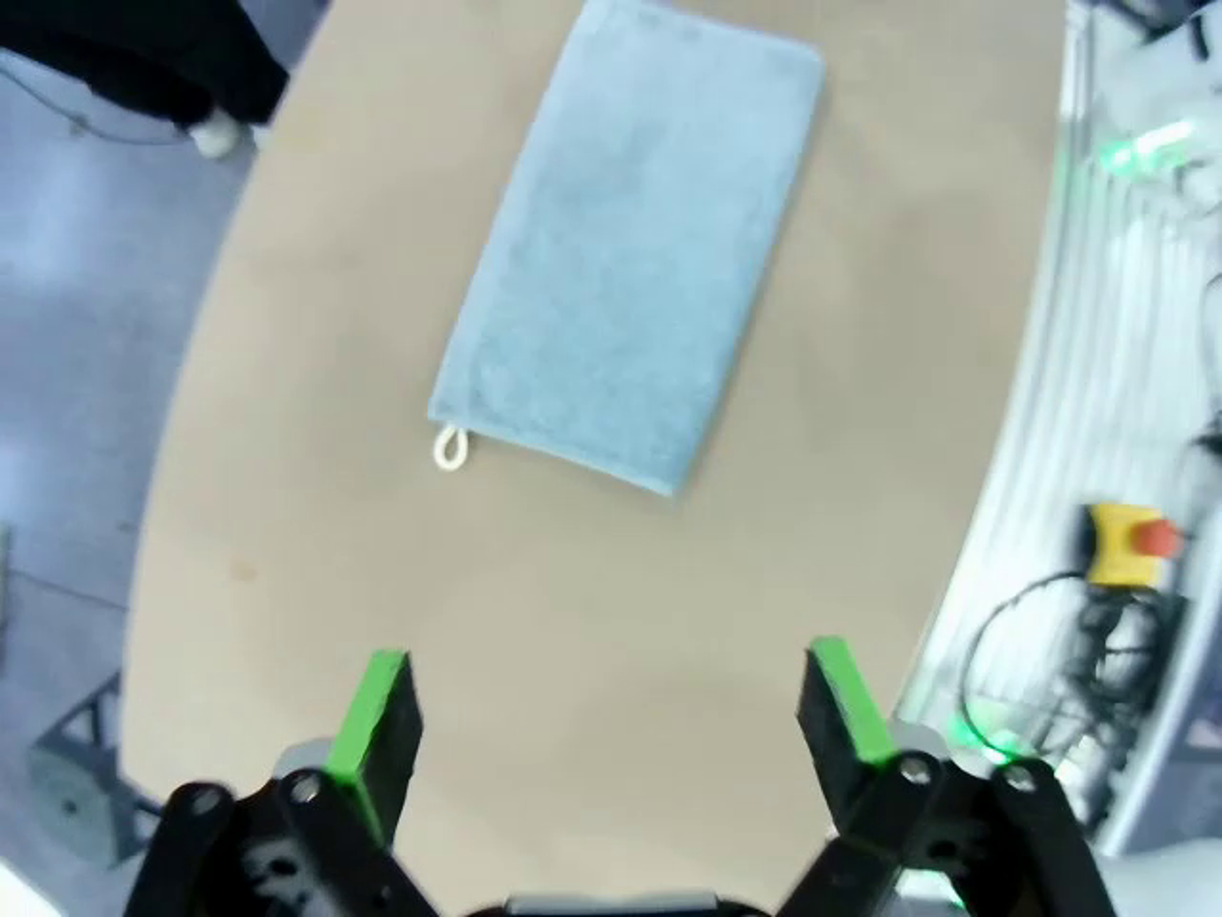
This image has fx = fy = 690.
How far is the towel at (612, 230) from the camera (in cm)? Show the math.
True size ~ 18.7 cm
Opposite edges: (504, 193), (760, 282)
Apparent size = sqrt((760 - 504)**2 + (282 - 193)**2) = 271 px
Distance from the camera = focal length * true size / apparent size = 690 * 18.7 / 271 = 47.6 cm
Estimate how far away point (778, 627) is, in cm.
47.0
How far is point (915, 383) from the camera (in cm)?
45.8
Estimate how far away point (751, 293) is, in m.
0.454
